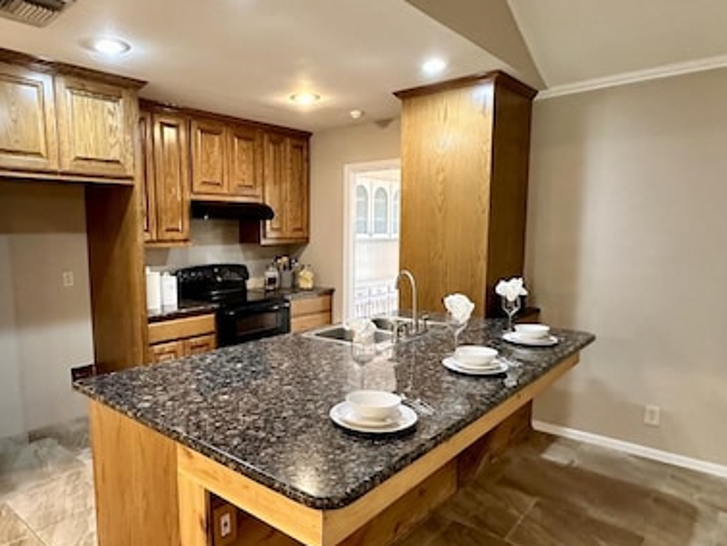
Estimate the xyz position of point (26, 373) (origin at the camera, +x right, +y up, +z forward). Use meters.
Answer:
(-2.46, -0.73, 3.24)

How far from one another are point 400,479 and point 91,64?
2.65m

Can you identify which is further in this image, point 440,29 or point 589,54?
point 589,54

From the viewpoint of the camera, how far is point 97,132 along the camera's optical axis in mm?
2728

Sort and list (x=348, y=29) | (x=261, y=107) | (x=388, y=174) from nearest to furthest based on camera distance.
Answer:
(x=348, y=29)
(x=261, y=107)
(x=388, y=174)

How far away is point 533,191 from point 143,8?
9.15 feet

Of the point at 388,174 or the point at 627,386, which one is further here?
the point at 388,174

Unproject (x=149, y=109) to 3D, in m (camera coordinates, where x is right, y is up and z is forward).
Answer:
(-1.55, 1.16, 3.37)

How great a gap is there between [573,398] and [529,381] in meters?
1.89

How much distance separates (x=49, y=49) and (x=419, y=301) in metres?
2.68

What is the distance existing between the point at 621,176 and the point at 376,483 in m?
2.98

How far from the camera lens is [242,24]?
2176 millimetres

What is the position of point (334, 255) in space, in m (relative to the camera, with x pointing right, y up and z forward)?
(-0.32, 0.15, 4.64)

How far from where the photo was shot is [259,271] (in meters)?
4.73

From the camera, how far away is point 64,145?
2584 mm

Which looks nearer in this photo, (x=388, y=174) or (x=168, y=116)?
(x=168, y=116)

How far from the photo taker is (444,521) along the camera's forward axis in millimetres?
2520

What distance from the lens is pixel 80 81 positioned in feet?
8.64

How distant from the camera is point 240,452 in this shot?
4.04 ft

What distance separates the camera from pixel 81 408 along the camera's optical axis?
11.6 ft

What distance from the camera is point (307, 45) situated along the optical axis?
2.46m

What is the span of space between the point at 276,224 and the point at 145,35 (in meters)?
2.29

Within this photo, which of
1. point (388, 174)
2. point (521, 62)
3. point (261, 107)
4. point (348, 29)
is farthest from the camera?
point (388, 174)
